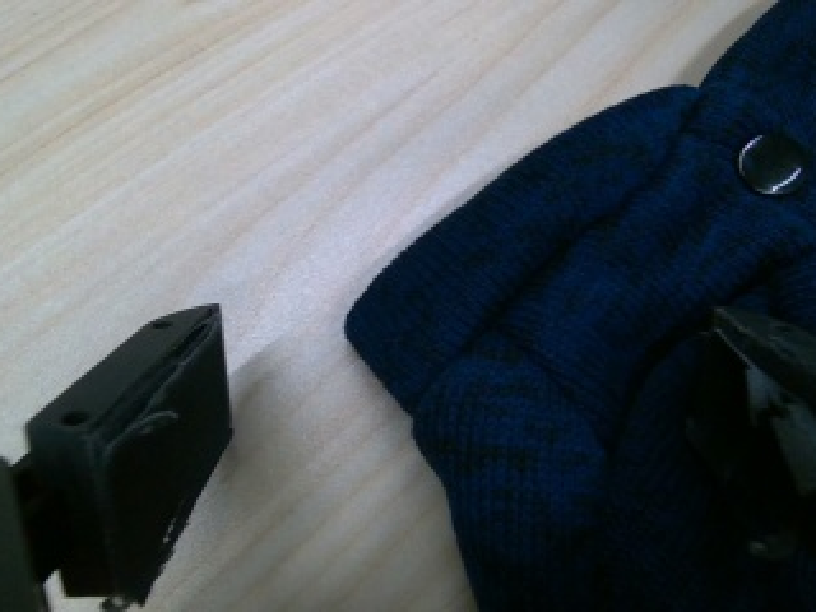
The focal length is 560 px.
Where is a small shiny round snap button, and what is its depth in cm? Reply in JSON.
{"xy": [776, 167], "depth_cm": 10.1}
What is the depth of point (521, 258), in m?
0.10
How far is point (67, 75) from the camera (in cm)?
12.9
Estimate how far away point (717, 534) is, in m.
0.08
